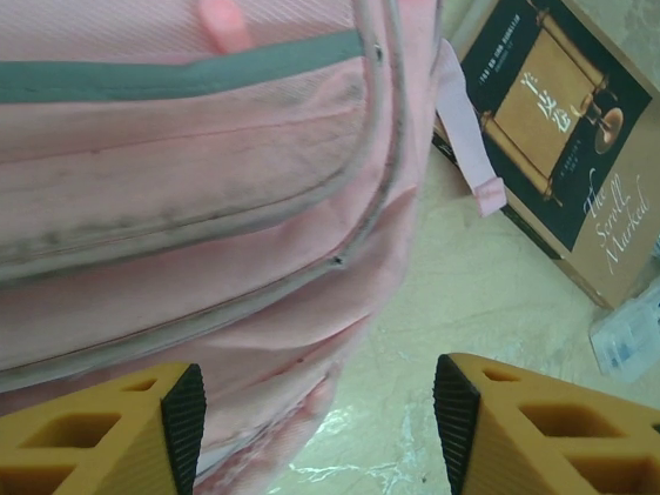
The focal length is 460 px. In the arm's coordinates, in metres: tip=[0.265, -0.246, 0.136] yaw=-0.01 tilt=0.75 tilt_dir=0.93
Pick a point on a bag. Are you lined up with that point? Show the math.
Bag: at (153, 166)
Going straight down, the gripper lands at: (229, 340)
Offset right in the picture ≈ -0.026 m
Offset up in the picture ≈ 0.049 m
Picture right, in the arm's axes = (cos(yaw), sin(yaw)) = (cos(-0.01), sin(-0.01)) = (1.000, -0.010)
Picture up, in the arm's axes = (-sin(yaw), cos(yaw)) = (0.010, 1.000)
Move = offset right · picture right + offset up · picture up = -0.026 · (1.000, -0.010) + 0.049 · (0.010, 1.000) = (-0.026, 0.049) m
New position = tip + move = (0.265, -0.246) + (-0.026, 0.049) = (0.239, -0.197) m
Distance to move = √((-0.026)² + 0.049²) = 0.055 m
Lined up (within 0.02 m)? 0.055 ≥ 0.02, so no
